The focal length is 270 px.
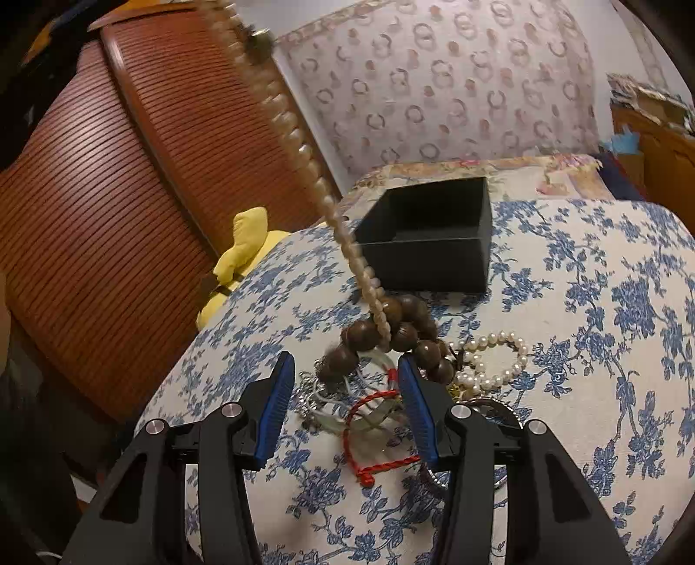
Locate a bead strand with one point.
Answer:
(300, 150)

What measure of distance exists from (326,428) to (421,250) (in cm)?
15.5

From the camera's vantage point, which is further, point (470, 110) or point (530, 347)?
point (470, 110)

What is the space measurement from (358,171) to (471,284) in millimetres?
2260

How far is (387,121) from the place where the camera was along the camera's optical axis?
176.7cm

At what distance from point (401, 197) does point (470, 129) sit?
1843 mm

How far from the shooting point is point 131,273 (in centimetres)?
63.3

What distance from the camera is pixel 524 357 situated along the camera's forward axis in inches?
5.74

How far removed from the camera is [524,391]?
134mm

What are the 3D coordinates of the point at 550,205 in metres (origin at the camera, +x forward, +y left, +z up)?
(0.247, -0.253, 0.108)

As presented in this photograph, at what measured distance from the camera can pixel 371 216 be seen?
286 mm

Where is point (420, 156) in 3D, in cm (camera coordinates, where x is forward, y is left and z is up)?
(187.2, -58.8, 108.4)

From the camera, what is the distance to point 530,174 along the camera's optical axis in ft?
2.85

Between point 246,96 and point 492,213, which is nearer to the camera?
point 492,213

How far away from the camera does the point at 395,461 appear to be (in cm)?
13.8

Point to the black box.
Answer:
(428, 237)

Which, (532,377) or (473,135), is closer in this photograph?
(532,377)

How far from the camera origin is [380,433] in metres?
0.16

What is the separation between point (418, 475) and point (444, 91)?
211.8cm
